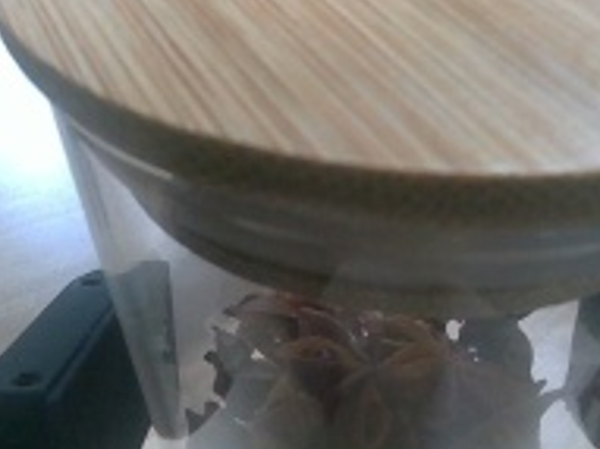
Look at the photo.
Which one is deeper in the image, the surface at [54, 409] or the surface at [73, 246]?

the surface at [73, 246]

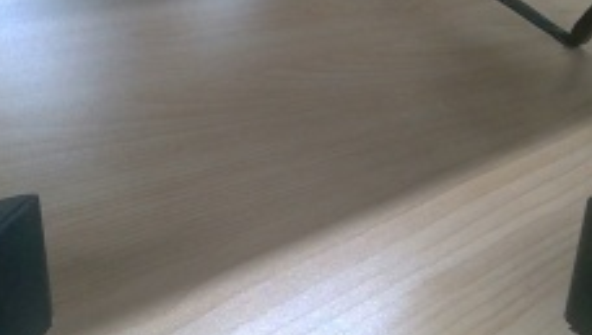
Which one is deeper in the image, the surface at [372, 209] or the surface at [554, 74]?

the surface at [554, 74]

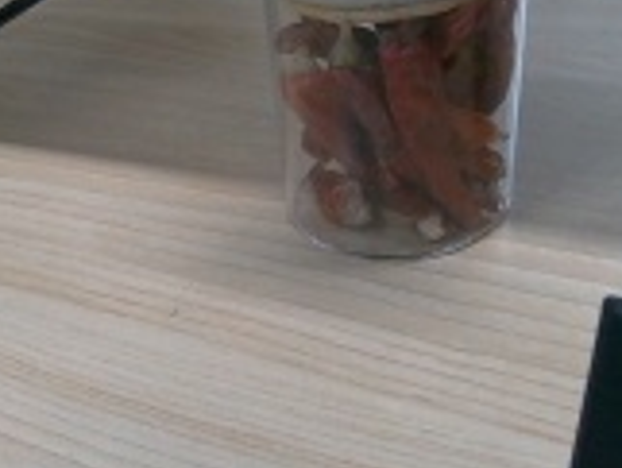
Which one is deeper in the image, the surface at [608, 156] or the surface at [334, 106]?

the surface at [608, 156]

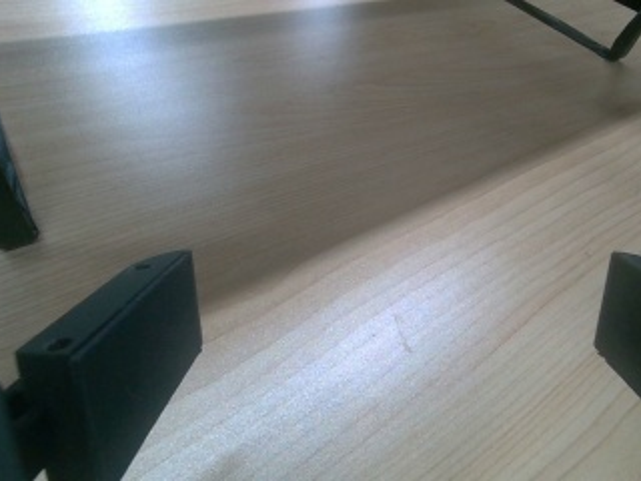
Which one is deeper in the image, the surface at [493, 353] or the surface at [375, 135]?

the surface at [375, 135]

